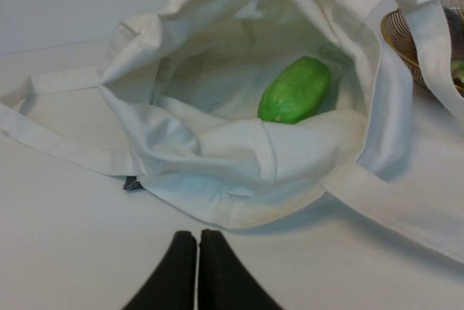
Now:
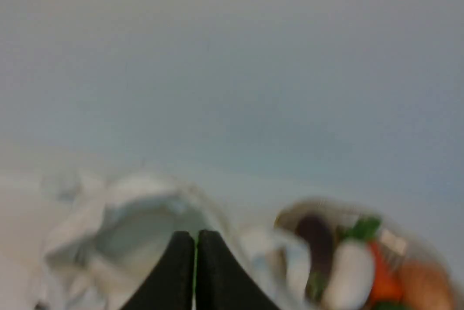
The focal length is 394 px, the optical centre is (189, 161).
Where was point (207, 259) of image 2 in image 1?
on the gripper
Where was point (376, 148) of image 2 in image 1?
out of view
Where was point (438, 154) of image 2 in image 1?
out of view
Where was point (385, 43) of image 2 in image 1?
out of view
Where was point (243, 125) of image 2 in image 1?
out of view
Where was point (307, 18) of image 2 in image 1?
out of view
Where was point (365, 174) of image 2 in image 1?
out of view
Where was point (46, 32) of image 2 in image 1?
out of view
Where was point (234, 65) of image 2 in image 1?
out of view
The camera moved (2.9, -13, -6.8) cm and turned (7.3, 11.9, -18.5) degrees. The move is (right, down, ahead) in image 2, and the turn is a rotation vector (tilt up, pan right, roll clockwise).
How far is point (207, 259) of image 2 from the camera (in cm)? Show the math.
Match in image 1: it moves with the camera, so can't triangulate
Depth by eye: about 9.6 cm
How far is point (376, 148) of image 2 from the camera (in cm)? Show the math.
Match in image 1: out of view, so can't triangulate
Depth by eye: about 64.6 cm
